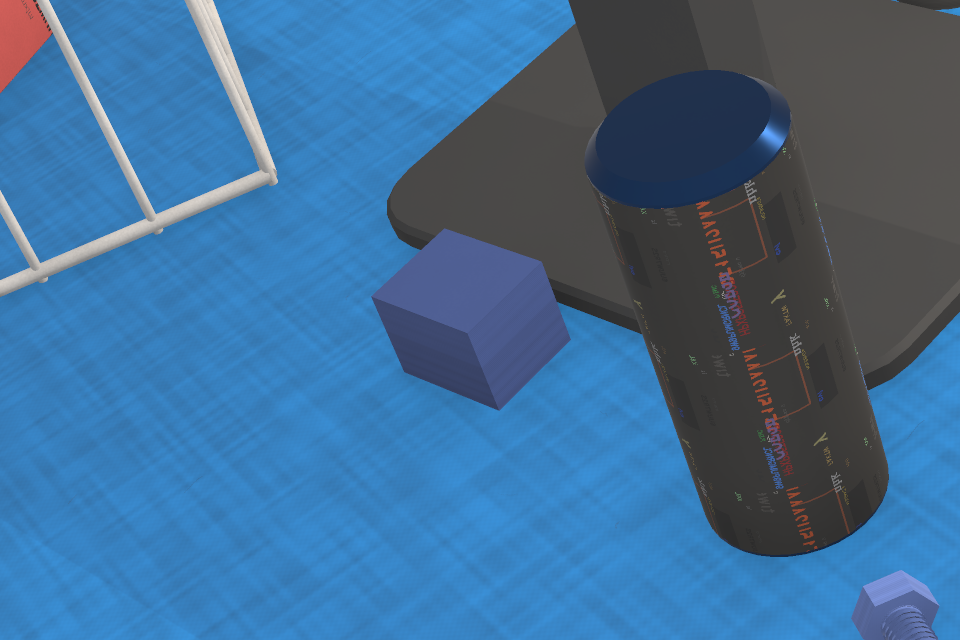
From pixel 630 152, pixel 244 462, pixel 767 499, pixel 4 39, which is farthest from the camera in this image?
pixel 4 39

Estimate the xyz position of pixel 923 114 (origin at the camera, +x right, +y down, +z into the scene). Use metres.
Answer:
(0.144, -0.067, 0.763)

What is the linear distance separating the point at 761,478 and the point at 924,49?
0.226m

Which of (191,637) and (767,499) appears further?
(191,637)

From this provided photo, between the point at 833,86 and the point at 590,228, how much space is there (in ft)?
0.321

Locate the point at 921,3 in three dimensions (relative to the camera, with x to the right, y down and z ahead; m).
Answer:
(0.155, -0.111, 0.824)

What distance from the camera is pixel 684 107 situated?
58.7cm

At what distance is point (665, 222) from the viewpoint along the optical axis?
57.0 centimetres

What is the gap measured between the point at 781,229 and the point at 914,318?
12.6 centimetres

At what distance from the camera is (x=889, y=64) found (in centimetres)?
78.9

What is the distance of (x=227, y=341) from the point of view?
802 millimetres

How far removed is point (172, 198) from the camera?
881mm

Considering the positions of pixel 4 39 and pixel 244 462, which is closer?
pixel 244 462

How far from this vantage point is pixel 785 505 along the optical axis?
629 millimetres

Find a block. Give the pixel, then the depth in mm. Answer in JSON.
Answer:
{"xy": [472, 318], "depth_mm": 716}

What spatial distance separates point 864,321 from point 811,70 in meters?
0.135

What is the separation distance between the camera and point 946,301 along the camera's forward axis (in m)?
0.693

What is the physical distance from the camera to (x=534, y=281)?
727 mm
